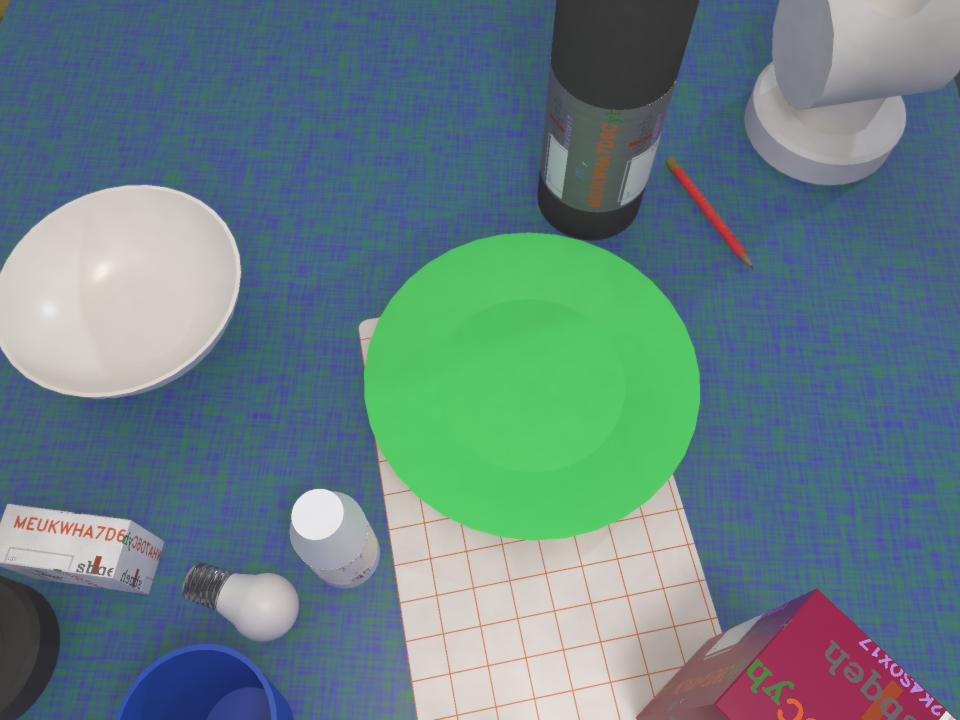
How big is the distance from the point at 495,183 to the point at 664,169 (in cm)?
14.8

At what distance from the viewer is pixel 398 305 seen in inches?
24.99

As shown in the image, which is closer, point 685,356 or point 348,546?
point 348,546

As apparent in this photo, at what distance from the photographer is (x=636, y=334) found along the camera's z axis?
0.632m

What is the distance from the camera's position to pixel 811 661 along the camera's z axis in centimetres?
35.3

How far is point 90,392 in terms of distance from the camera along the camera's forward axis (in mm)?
582

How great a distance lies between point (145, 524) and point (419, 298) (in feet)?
0.849

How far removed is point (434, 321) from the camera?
63.8 cm

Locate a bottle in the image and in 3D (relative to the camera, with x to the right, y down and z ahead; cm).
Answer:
(334, 538), at (-8.5, 10.4, 47.6)

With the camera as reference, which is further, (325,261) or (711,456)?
(325,261)

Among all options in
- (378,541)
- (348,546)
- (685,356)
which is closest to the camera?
(348,546)

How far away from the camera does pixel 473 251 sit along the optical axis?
0.656 meters

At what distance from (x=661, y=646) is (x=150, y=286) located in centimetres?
47.5

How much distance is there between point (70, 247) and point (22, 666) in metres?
0.312

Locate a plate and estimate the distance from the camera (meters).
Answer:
(532,386), 0.620 meters

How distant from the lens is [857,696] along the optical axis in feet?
1.137

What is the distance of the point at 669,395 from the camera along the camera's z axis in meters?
0.606

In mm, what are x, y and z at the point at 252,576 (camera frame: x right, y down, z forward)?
(-149, 142, 537)

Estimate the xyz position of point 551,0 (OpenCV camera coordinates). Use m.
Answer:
(0.070, -0.352, 0.801)
